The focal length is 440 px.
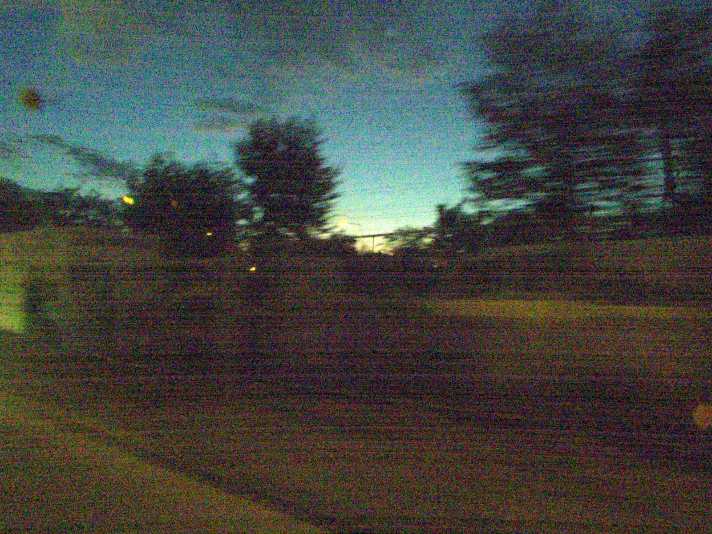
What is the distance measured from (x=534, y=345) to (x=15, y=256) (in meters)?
13.7

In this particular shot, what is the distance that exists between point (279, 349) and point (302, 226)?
16.3m

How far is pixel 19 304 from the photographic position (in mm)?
10541

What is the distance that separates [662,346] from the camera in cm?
375

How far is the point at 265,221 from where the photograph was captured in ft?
74.0

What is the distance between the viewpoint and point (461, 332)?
539 cm

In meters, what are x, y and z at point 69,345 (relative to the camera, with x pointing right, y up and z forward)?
(-5.93, -1.56, 9.10)

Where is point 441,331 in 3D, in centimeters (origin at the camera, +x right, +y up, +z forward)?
(99, -72, 504)

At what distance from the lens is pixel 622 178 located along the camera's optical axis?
13048 millimetres

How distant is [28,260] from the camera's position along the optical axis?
1172 centimetres

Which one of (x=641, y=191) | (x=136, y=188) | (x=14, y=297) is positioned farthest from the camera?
(x=136, y=188)

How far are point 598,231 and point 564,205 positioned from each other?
4.38ft

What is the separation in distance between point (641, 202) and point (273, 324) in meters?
13.5

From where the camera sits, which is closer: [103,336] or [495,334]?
[495,334]

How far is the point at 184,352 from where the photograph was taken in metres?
7.31

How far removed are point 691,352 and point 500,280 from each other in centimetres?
437

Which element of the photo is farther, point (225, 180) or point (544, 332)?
point (225, 180)

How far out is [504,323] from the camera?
15.5 ft

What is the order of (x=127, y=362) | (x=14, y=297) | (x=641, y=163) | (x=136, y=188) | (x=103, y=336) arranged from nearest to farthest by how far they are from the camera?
(x=127, y=362)
(x=103, y=336)
(x=14, y=297)
(x=641, y=163)
(x=136, y=188)

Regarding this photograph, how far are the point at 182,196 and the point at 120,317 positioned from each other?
1740 cm

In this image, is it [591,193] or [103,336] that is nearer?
[103,336]

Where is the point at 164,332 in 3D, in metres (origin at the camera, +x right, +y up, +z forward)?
(-3.25, -1.07, 7.47)

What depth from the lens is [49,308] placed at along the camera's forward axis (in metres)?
11.0
